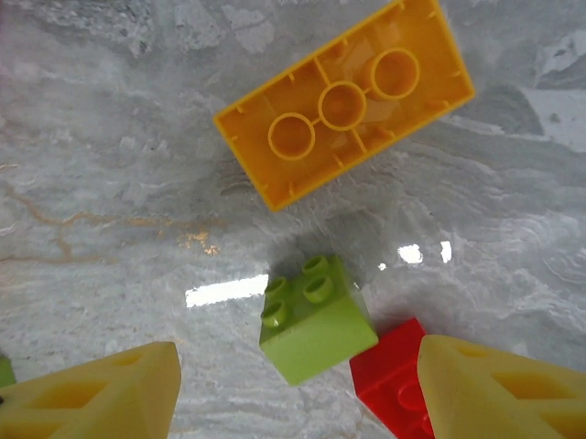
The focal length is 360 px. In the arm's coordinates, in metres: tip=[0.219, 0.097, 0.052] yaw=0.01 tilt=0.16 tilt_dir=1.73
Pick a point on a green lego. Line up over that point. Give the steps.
Green lego: pixel (316, 320)
Spot straight below the gripper: (298, 327)
Offset right in the image: about 0.005 m
Offset up in the image: about 0.002 m
Image right, in the arm's axes = (cos(yaw), sin(yaw)) = (cos(0.01), sin(0.01)) = (1.000, 0.010)
Image up, in the arm's axes = (-sin(yaw), cos(yaw)) = (-0.010, 1.000)
Move = offset right * image right + offset up * image up = 0.005 * (1.000, 0.010) + 0.002 * (-0.010, 1.000) = (0.005, 0.002) m
Goal = tip + move = (0.219, 0.097) + (0.005, 0.002) = (0.224, 0.099) m
Length of the move = sqrt(0.005^2 + 0.002^2) = 0.005 m
Lined up already (within 0.02 m)? 0.005 < 0.02, so yes
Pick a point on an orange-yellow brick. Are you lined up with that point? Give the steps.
Orange-yellow brick: pixel (391, 75)
Spot straight below the gripper: (298, 327)
Offset right in the image: about 0.027 m
Offset up in the image: about 0.070 m
Image right, in the arm's axes = (cos(yaw), sin(yaw)) = (cos(0.01), sin(0.01)) = (1.000, 0.010)
Image up, in the arm's axes = (-sin(yaw), cos(yaw)) = (-0.010, 1.000)
Move = offset right * image right + offset up * image up = 0.027 * (1.000, 0.010) + 0.070 * (-0.010, 1.000) = (0.026, 0.070) m
Goal = tip + move = (0.219, 0.097) + (0.026, 0.070) = (0.245, 0.167) m
Length of the move = sqrt(0.026^2 + 0.070^2) = 0.075 m
Lined up (within 0.02 m)? 0.075 >= 0.02, so no
